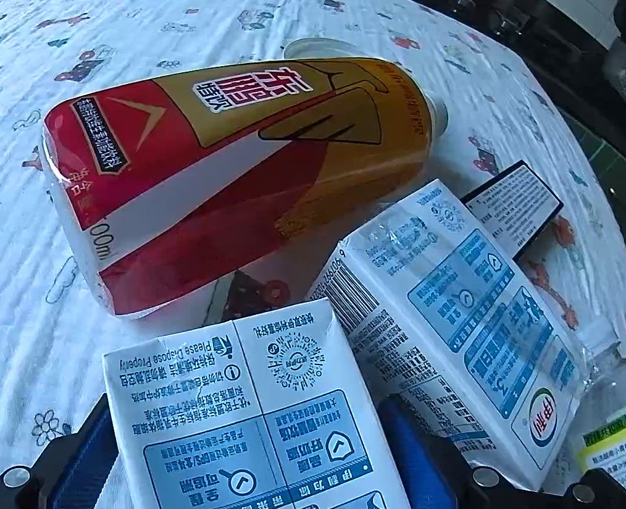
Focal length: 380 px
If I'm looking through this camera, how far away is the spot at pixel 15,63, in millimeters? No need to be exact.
196 mm

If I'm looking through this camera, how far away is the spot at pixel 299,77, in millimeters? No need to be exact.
122 mm

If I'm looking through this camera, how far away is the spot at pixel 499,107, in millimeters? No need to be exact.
324 mm

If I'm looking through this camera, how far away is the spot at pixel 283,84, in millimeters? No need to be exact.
117 mm

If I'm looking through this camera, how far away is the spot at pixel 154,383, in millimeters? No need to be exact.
82 mm

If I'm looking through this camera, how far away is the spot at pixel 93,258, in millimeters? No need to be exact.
81 mm

